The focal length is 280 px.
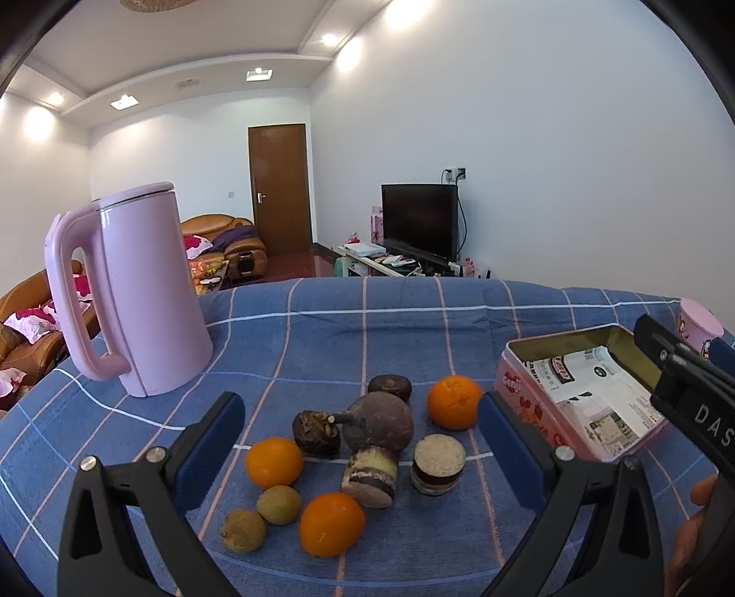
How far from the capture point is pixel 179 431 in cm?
19.5

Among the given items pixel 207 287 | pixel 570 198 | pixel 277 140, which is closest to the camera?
pixel 570 198

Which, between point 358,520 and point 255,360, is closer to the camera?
point 358,520

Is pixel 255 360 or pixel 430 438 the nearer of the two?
pixel 430 438

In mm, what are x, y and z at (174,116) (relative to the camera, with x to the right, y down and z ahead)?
(-2704, -2892, 2673)

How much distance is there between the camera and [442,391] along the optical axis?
204mm

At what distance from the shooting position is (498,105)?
1033 mm

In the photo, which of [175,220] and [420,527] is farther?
[175,220]

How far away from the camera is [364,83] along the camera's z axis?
206.4 centimetres

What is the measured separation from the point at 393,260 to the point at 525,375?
1735 millimetres

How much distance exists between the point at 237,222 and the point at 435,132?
2.845 meters

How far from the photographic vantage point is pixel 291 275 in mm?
3220

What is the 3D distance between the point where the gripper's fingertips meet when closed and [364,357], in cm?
16.3

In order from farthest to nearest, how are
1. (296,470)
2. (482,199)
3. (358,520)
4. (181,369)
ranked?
(482,199), (181,369), (296,470), (358,520)

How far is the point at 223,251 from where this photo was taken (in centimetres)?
298.0

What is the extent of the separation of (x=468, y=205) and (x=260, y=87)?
3.854 meters

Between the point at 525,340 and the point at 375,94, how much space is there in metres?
2.667

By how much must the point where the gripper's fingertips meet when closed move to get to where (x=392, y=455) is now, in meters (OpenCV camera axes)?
(0.021, 0.054, 0.029)

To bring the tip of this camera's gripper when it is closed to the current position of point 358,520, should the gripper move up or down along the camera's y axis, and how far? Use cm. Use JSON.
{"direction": "down", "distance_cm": 7.5}

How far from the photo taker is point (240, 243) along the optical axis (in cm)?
300.1

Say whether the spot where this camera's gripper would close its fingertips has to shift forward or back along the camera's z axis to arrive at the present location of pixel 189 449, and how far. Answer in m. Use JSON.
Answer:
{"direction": "back", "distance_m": 0.066}

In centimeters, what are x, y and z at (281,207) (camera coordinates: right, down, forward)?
(-117.0, -160.6, 392.5)

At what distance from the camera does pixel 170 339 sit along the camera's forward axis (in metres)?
0.246

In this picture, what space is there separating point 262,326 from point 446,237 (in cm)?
140.9

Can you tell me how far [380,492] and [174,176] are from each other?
445.8 centimetres

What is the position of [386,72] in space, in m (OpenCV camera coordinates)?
(0.231, -2.055, 1.729)

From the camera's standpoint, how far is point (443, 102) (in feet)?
4.458
